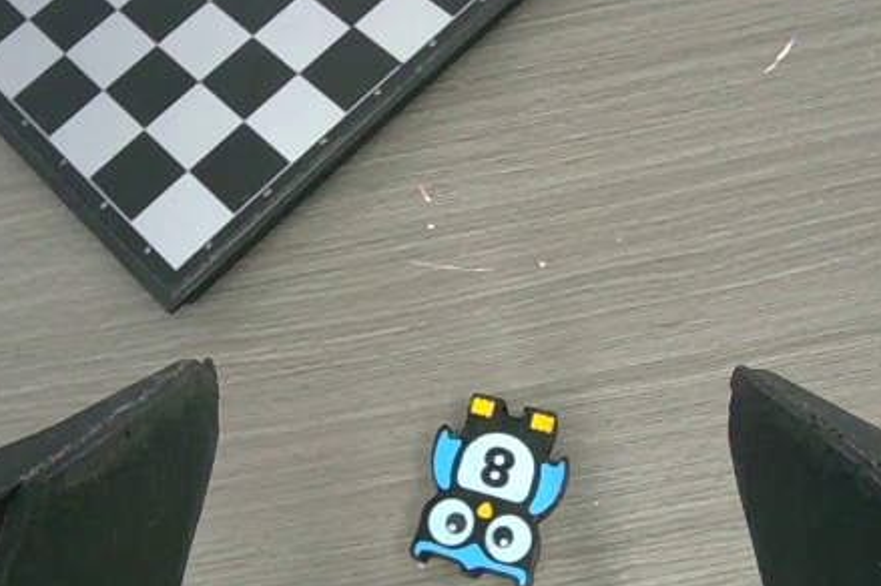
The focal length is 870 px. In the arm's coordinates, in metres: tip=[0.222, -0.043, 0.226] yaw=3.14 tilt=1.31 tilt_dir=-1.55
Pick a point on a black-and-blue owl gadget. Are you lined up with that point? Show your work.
Black-and-blue owl gadget: pixel (490, 492)
Going straight down, the gripper lands at: (528, 540)
Gap right in the picture ≈ -0.014 m
Gap up in the picture ≈ 0.018 m
Picture right, in the arm's axes = (cos(yaw), sin(yaw)) = (cos(3.14), sin(3.14)) = (-1.000, 0.002)
Picture up, in the arm's axes = (-sin(yaw), cos(yaw)) = (-0.002, -1.000)
Move = gap right · picture right + gap up · picture up = -0.014 · (-1.000, 0.002) + 0.018 · (-0.002, -1.000) = (0.014, -0.018) m
Target = tip + move = (0.222, -0.043) + (0.014, -0.018) = (0.236, -0.061) m
Distance to move = √(0.014² + (-0.018)²) = 0.023 m
Lined up (within 0.02 m)? 0.023 ≥ 0.02, so no
